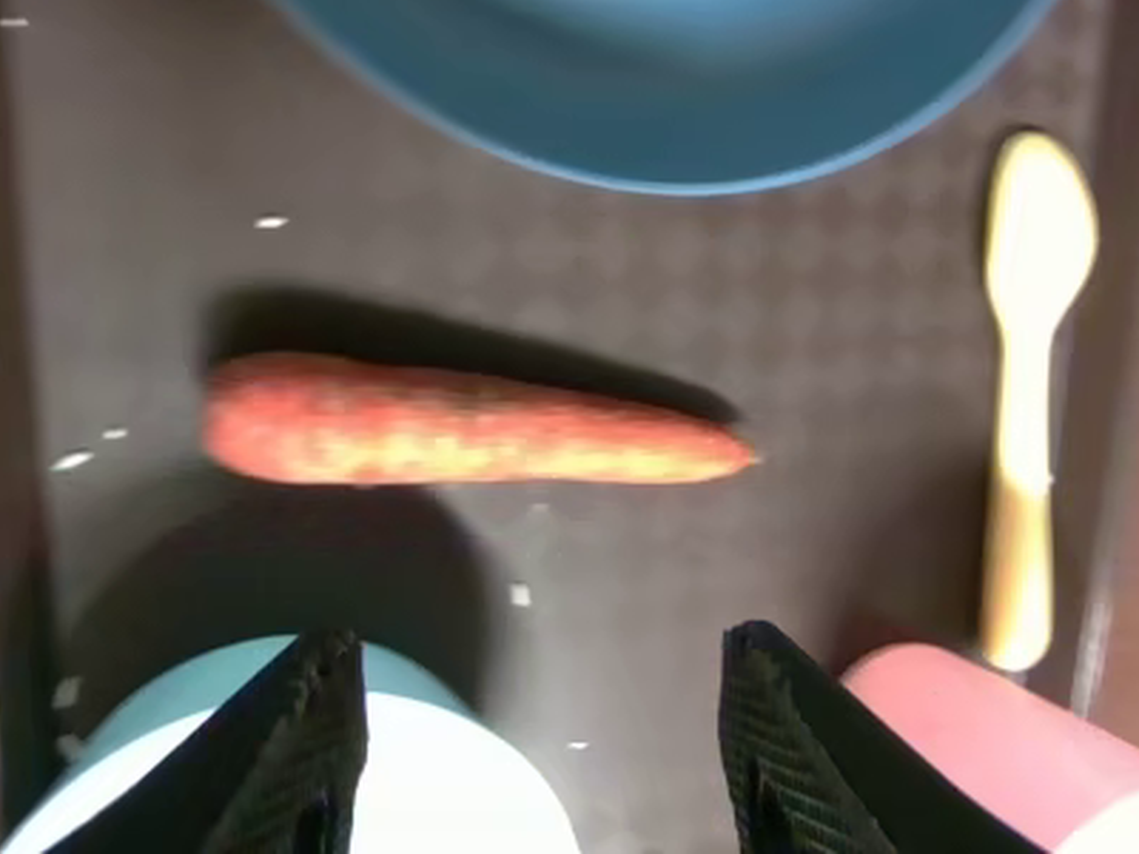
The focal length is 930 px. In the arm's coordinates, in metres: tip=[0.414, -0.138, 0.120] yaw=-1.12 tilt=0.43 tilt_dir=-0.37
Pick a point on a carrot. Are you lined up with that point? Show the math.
Carrot: pixel (314, 417)
Going straight down, the gripper lands at: (373, 434)
Gap right in the picture ≈ -0.011 m
Gap up in the picture ≈ 0.004 m
Picture right, in the arm's axes = (cos(yaw), sin(yaw)) = (cos(-1.12), sin(-1.12)) = (0.436, -0.900)
Picture up, in the arm's axes = (-sin(yaw), cos(yaw)) = (0.900, 0.436)
Move = gap right · picture right + gap up · picture up = -0.011 · (0.436, -0.900) + 0.004 · (0.900, 0.436) = (-0.001, 0.012) m
Goal = tip + move = (0.414, -0.138) + (-0.001, 0.012) = (0.413, -0.126) m
Length of the move = √((-0.001)² + 0.012²) = 0.012 m
Lined up (within 0.02 m)? 0.012 < 0.02, so yes
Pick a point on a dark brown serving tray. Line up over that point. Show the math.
Dark brown serving tray: pixel (143, 118)
Going straight down, the gripper lands at: (373, 434)
Gap right in the picture ≈ -0.042 m
Gap up in the picture ≈ 0.063 m
Picture right, in the arm's axes = (cos(yaw), sin(yaw)) = (cos(-1.12), sin(-1.12)) = (0.436, -0.900)
Picture up, in the arm's axes = (-sin(yaw), cos(yaw)) = (0.900, 0.436)
Move = gap right · picture right + gap up · picture up = -0.042 · (0.436, -0.900) + 0.063 · (0.900, 0.436) = (0.038, 0.065) m
Goal = tip + move = (0.414, -0.138) + (0.038, 0.065) = (0.452, -0.073) m
Length of the move = √(0.038² + 0.065²) = 0.075 m
Already lined up (within 0.02 m)? 0.075 ≥ 0.02, so no
